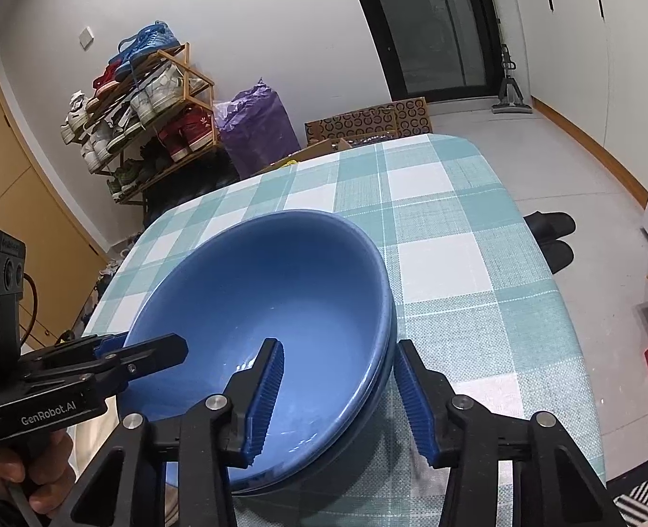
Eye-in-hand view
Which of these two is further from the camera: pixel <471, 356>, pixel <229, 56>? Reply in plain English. Probably pixel <229, 56>.
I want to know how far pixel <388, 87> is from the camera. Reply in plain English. Somewhere near 96.9 centimetres.
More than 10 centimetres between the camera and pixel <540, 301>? yes
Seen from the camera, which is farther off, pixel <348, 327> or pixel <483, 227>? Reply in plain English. That's pixel <483, 227>.
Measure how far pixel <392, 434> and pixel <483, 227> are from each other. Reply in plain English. Around 20.8 centimetres, point to point.
